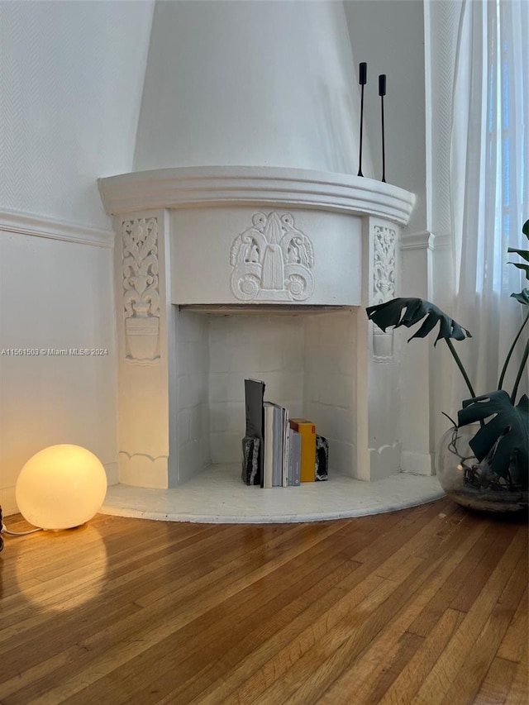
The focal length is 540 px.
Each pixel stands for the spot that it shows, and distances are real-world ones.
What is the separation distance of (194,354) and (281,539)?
1051 mm

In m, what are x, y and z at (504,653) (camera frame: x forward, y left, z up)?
(1.14, -0.51, -0.64)

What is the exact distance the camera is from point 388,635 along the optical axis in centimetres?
120

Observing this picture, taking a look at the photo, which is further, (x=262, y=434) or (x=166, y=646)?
(x=262, y=434)

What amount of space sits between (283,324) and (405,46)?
4.74 ft

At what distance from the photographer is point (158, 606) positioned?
1.34m

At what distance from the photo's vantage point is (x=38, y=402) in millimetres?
2129

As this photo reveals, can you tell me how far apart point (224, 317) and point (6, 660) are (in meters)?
1.89

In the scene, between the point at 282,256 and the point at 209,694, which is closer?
the point at 209,694

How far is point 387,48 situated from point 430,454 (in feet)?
6.37

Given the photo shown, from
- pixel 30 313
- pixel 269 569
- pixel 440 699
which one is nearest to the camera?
pixel 440 699

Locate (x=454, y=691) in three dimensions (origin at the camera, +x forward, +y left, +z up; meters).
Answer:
(1.02, -0.36, -0.64)

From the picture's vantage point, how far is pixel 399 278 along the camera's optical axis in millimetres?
2594

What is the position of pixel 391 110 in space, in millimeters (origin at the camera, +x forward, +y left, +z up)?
(2561, -606, 1156)

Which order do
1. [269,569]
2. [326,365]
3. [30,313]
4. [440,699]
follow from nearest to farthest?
[440,699] < [269,569] < [30,313] < [326,365]

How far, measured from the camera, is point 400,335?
8.43 feet

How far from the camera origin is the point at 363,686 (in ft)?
3.38

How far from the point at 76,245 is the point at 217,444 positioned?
1.22 metres

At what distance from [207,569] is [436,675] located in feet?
2.29

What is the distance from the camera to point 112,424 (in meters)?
2.39

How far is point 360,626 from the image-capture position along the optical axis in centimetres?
124

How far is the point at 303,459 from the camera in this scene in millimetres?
2451

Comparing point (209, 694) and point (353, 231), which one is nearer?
point (209, 694)
